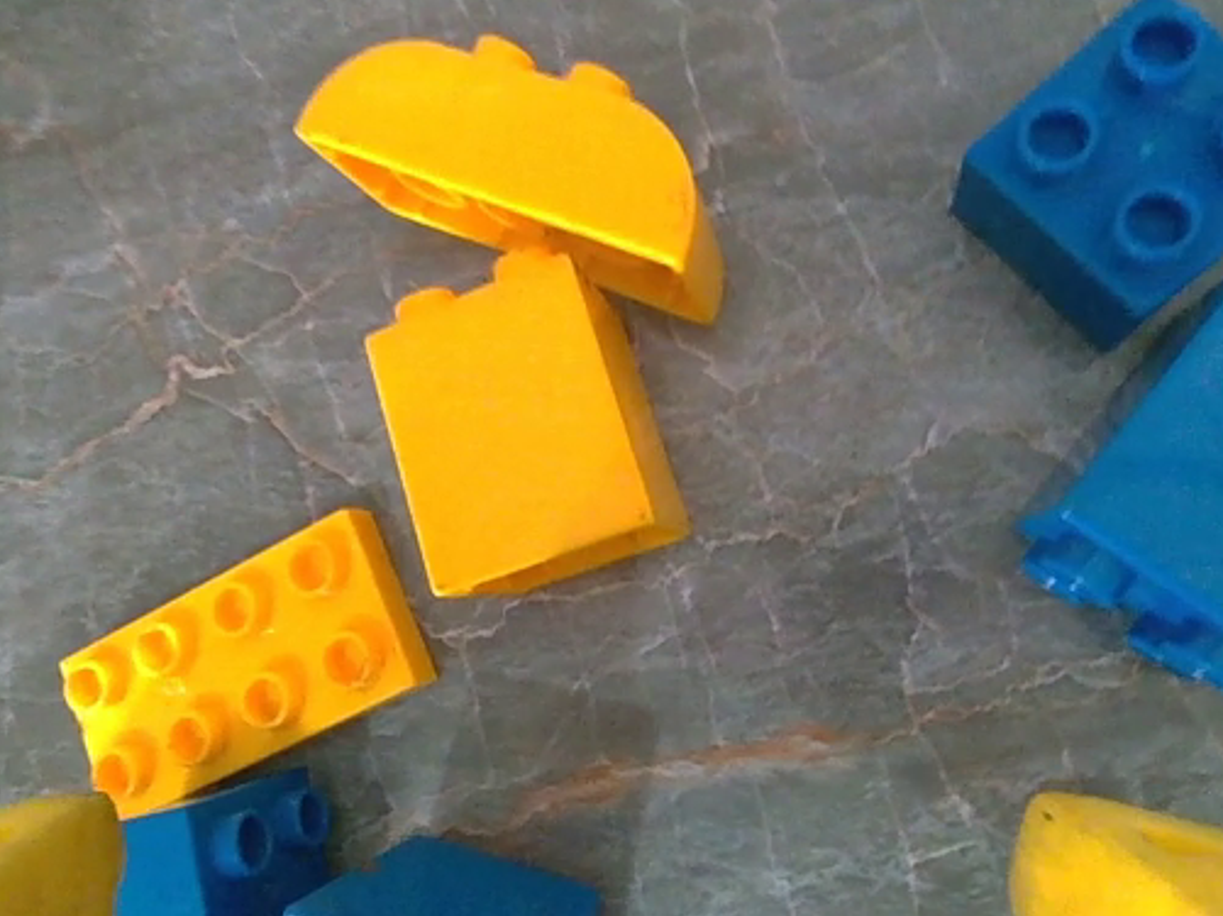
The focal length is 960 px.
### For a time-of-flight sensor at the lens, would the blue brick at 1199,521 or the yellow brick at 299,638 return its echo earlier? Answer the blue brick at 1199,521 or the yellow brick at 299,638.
The blue brick

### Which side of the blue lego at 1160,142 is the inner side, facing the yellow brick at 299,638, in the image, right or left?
Left

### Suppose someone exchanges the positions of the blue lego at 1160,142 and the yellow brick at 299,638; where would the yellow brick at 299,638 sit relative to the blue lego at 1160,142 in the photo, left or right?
Right

